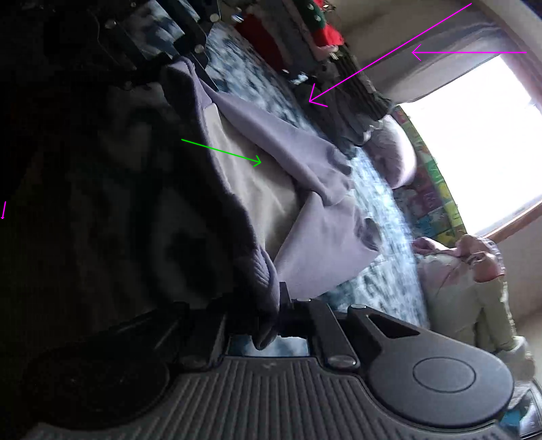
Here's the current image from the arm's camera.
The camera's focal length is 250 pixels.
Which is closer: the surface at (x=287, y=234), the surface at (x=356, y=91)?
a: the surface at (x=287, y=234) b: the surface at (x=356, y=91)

a

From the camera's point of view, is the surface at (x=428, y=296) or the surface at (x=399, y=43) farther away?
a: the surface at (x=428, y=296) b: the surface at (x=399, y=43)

b

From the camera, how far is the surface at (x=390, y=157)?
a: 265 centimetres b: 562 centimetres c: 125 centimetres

c

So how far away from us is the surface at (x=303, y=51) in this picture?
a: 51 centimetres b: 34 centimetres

a

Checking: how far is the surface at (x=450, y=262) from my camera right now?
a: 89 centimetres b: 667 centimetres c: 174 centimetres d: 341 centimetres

a

